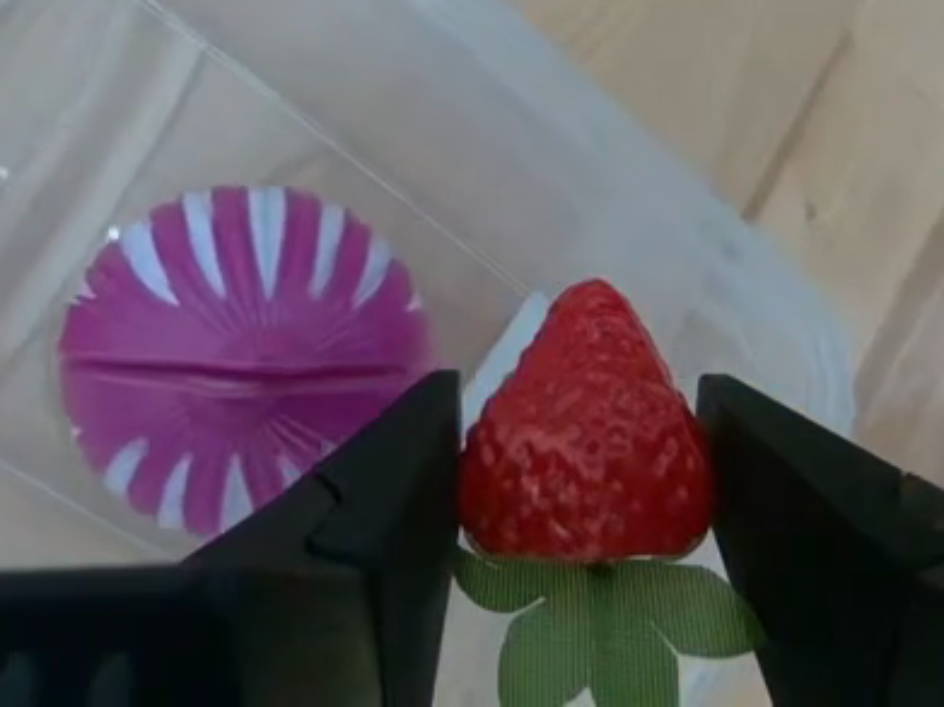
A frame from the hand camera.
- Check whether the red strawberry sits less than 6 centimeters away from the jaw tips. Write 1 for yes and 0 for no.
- 1
